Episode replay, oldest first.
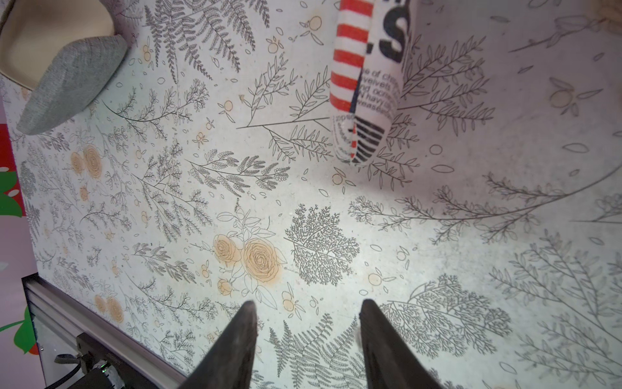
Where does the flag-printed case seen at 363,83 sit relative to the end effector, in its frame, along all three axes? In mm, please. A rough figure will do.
right by 23mm, up by 85mm and forward by 39mm
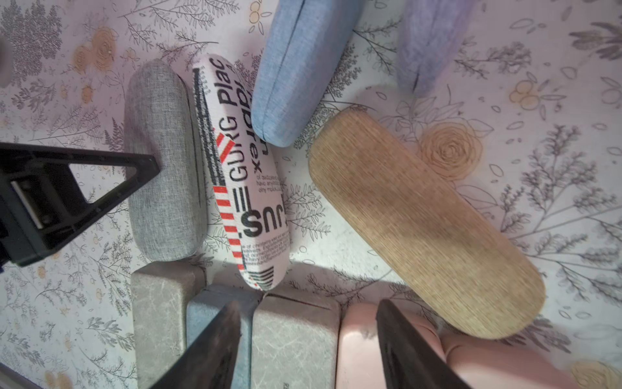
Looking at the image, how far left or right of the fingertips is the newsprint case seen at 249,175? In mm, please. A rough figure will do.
left by 41mm
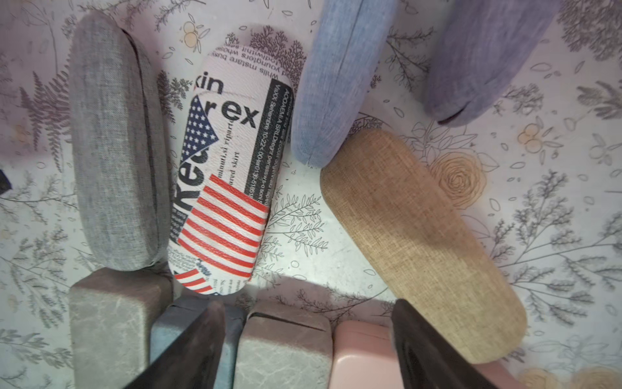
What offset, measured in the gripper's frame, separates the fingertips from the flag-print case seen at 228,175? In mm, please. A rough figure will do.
left by 52mm, up by 34mm and forward by 67mm
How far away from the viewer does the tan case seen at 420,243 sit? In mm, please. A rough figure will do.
139mm
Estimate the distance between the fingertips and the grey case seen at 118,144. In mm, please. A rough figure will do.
152mm
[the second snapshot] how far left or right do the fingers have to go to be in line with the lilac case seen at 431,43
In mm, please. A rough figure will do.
right by 62mm
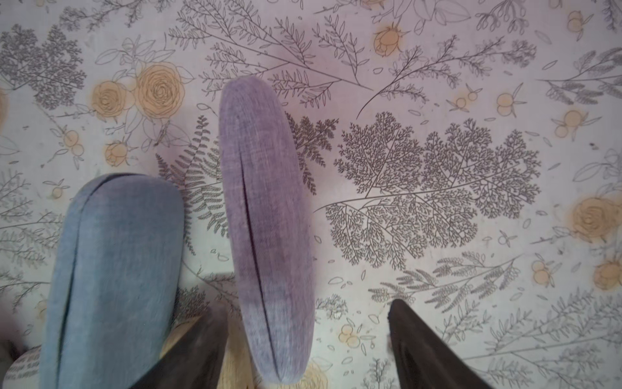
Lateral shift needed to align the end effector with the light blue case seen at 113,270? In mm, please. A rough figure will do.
left by 100mm
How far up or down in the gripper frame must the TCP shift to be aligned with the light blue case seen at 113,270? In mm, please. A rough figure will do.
up by 5mm
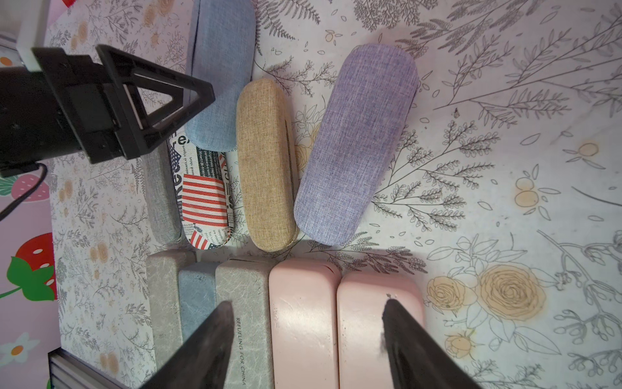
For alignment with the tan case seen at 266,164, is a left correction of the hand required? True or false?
true
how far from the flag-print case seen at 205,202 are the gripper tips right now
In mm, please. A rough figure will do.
203mm
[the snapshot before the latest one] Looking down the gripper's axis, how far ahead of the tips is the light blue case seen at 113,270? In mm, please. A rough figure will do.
20mm
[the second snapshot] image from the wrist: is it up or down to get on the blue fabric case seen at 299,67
up
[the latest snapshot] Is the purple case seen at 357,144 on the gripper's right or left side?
right
